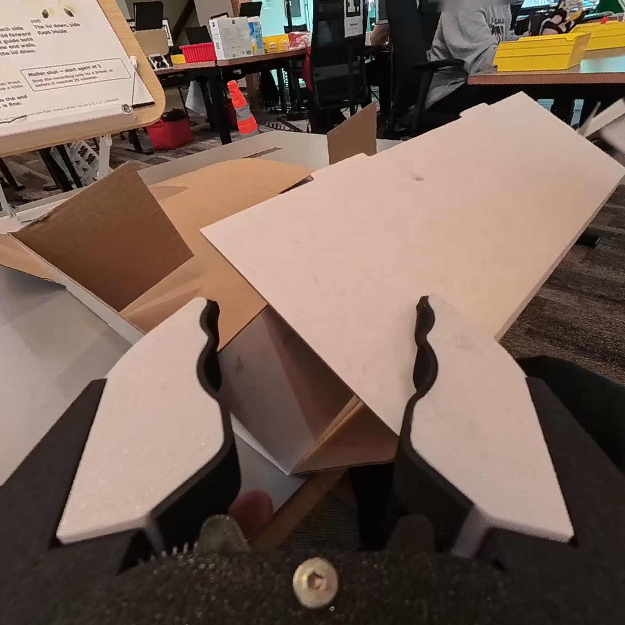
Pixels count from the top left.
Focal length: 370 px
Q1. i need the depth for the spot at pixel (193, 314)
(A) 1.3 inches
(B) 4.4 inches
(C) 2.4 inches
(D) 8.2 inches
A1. (B)

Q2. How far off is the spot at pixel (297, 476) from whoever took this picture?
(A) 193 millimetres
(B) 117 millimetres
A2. (A)

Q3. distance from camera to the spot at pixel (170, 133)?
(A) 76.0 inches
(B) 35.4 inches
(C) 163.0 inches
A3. (C)

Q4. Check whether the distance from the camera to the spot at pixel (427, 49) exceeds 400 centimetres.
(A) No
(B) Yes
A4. (A)

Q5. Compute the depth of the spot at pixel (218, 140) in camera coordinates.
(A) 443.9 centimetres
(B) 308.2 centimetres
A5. (A)

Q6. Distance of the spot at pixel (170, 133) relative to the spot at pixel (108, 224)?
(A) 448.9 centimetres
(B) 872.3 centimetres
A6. (A)

